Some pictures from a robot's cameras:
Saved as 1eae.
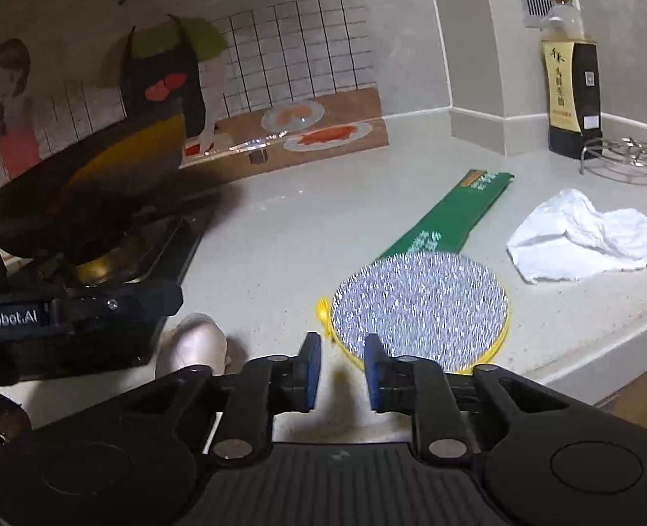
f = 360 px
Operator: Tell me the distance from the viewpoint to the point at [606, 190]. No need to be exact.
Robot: 33 cm
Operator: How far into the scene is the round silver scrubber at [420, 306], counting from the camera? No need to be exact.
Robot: 19 cm
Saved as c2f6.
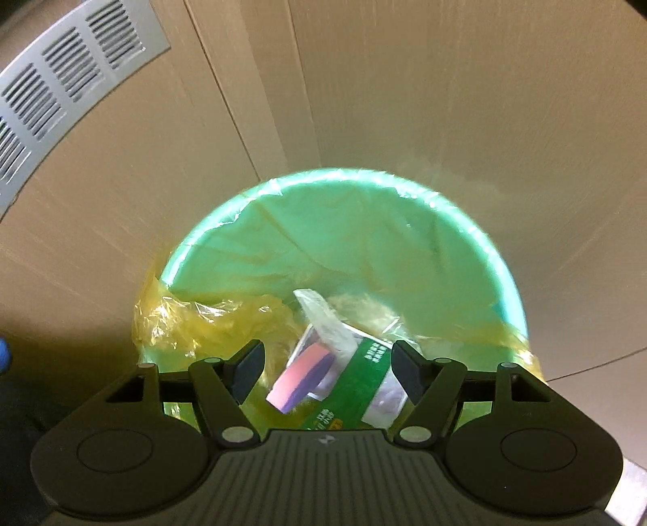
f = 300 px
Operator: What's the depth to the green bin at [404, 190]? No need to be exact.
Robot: 23 cm
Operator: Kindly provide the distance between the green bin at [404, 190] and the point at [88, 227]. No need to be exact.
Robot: 26 cm
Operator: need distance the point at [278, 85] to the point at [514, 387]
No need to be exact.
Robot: 29 cm
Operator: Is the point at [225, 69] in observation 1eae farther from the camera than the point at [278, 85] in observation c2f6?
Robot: yes
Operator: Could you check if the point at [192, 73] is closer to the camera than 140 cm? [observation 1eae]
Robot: yes
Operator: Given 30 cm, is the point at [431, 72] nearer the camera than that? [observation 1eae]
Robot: no
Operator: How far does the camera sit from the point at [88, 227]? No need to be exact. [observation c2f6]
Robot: 18 cm
